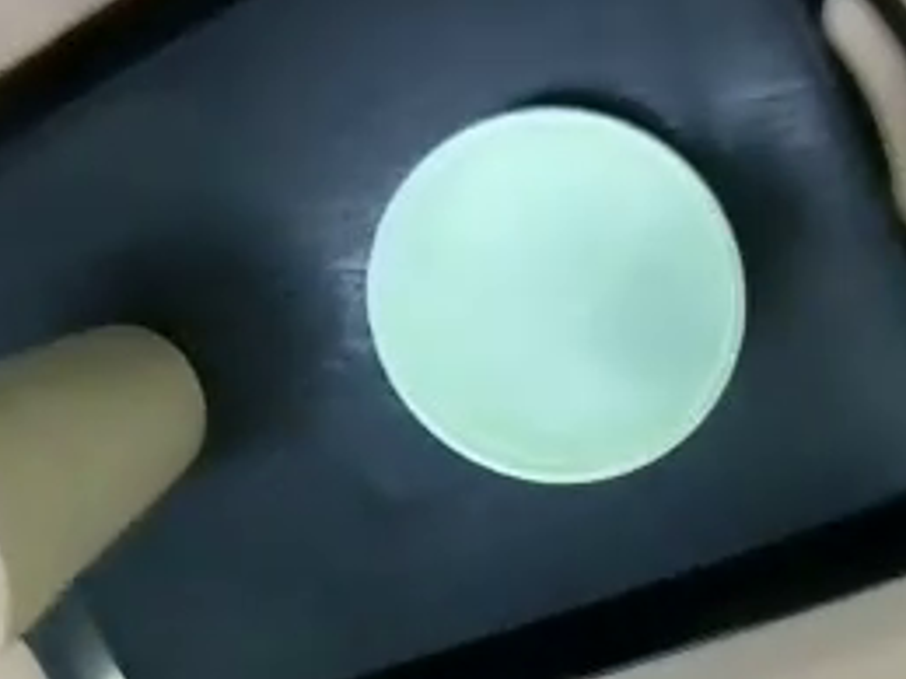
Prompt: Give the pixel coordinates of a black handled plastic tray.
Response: [344, 85]

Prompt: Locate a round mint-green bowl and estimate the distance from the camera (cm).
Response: [550, 295], 38.0 cm

